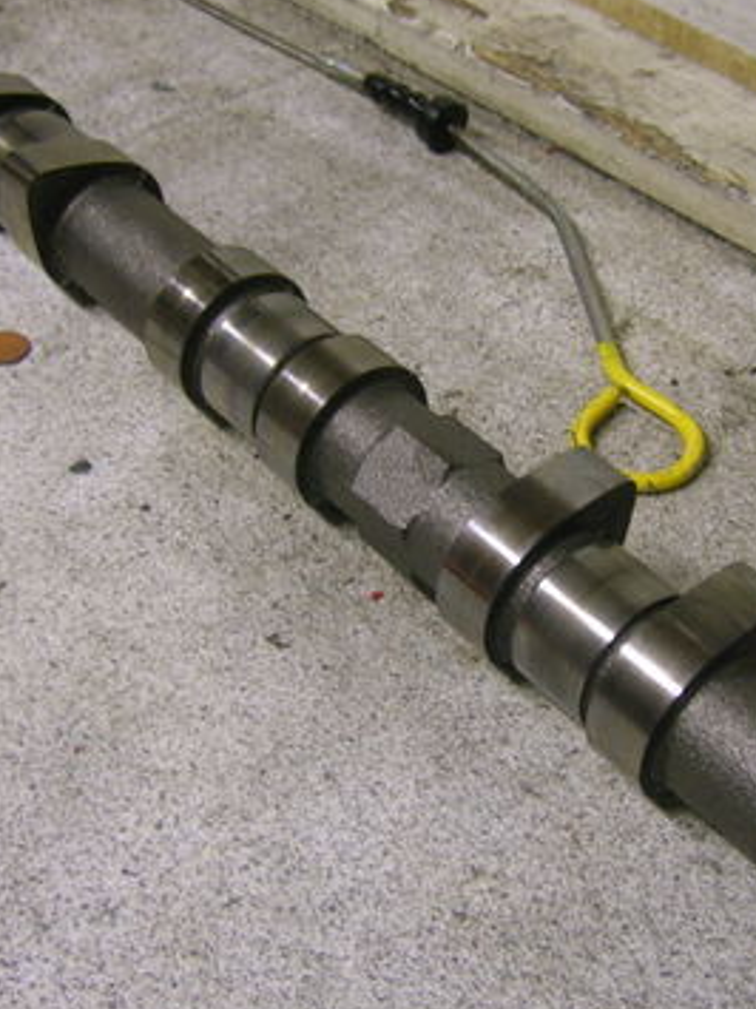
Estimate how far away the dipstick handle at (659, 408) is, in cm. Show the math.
Edges: (595, 349), (709, 458)
Actual size ≈ 3.4 cm
Apparent size = √((709 − 595)² + (458 − 349)²) = 158 px
Focal length ≈ 1780 px
Depth = focal length × actual size / apparent size = 1780 × 3.4 / 158 = 38.3 cm
